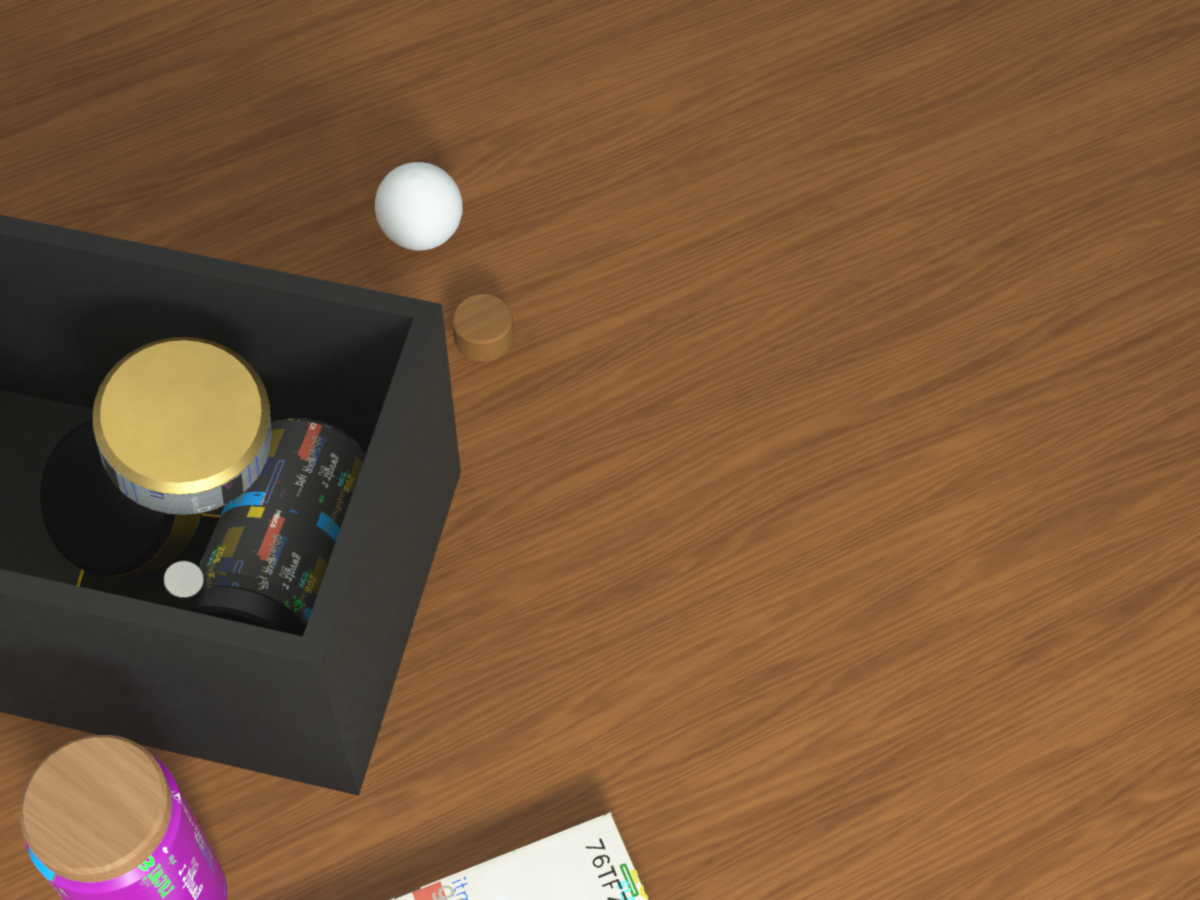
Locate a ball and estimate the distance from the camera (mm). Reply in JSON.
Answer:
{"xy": [418, 206], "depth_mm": 1103}

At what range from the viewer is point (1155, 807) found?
3.181ft

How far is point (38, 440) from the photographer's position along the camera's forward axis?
3.515 ft

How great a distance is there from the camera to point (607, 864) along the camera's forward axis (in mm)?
926

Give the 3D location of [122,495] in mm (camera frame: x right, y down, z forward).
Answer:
(-253, 24, 982)

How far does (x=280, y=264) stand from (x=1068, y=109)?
51.8 cm

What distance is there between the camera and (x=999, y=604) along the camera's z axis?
1028mm

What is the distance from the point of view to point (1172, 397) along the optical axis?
1097mm

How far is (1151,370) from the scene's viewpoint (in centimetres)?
110.7

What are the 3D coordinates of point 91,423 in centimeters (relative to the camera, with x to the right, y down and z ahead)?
(-27.2, -1.4, 99.0)

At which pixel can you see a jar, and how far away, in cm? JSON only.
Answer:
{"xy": [115, 826], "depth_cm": 80.2}

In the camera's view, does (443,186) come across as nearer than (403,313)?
No

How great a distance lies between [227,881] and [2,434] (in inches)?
12.03

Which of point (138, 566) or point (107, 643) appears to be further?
point (138, 566)

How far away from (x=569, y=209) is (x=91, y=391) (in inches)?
12.33

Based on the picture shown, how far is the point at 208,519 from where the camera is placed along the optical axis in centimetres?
103.7

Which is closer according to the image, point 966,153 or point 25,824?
point 25,824

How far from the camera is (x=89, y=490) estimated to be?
98.9 cm

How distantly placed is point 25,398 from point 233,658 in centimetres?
32.4
